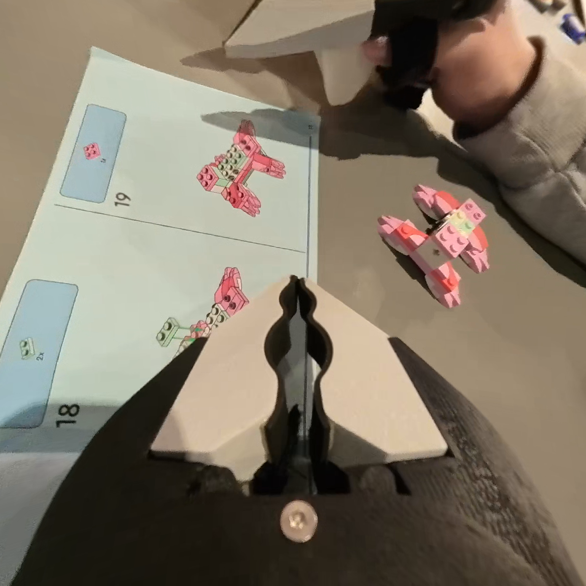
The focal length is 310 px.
Depth to the spot at pixel (558,118), please. (in metres) Answer in a sentence.
Measured from the camera, the spot at pixel (558,118) is 0.193 m away.

Depth to the spot at pixel (581,91), please. (in metres) Answer in a sentence.
Measured from the camera, the spot at pixel (581,91) is 0.190 m away.

Depth to the spot at pixel (5,74), please. (in metres) Answer in a sentence.
Measured from the camera, the spot at pixel (5,74) is 0.155 m away.

Depth to the spot at pixel (402,353), please. (in metres) Answer in a sentence.
Measured from the camera, the spot at pixel (402,353) is 0.088 m away.

Depth to the spot at pixel (182,433), please. (in metres) Answer in a sentence.
Measured from the camera, the spot at pixel (182,433) is 0.067 m away.

Depth to the spot at pixel (301,24), please. (in metres) Answer in a sentence.
Measured from the camera, the spot at pixel (301,24) is 0.137 m away.

Does the spot at pixel (523,232) sit beyond the 0.1 m mark from the camera? Return a boolean.
true

How far do you reckon the spot at pixel (558,118) is from the spot at pixel (523,232) in metres? Answer in a sentence.
The distance separating the spot at pixel (558,118) and the spot at pixel (523,232) is roughly 0.075 m.

